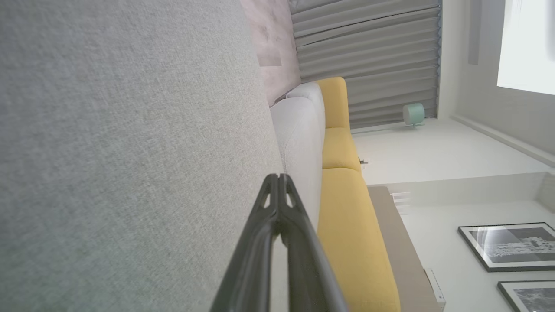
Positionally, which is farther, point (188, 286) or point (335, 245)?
point (335, 245)

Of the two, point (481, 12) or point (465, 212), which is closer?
point (465, 212)

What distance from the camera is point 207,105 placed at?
19.8 cm

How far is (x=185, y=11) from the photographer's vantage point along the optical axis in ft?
0.622

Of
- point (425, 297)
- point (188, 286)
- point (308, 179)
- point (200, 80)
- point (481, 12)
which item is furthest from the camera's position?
point (481, 12)

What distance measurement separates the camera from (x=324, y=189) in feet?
4.803

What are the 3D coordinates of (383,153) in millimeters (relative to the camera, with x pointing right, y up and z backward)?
(1274, 146, -2518)

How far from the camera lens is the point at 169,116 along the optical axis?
6.08 inches

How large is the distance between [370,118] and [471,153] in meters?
1.653

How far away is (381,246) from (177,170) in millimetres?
1077

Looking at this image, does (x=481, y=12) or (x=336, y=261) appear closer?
(x=336, y=261)

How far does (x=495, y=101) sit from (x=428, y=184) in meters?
1.660

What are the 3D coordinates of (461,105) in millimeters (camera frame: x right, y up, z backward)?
(2738, 893, -3040)

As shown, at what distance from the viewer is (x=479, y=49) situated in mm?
2520

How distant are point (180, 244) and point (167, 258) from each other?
0.042 feet

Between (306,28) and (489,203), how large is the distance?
3.124 m

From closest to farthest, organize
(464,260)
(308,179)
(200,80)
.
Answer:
(200,80) → (308,179) → (464,260)

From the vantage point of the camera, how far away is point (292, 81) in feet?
8.698

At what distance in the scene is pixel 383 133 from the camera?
313.8cm

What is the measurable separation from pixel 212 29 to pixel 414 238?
1933 mm

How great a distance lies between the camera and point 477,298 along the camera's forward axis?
1125mm

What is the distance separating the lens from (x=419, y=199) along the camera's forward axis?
1.886 meters

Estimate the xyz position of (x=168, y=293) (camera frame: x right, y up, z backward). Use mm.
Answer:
(-74, -86, -139)
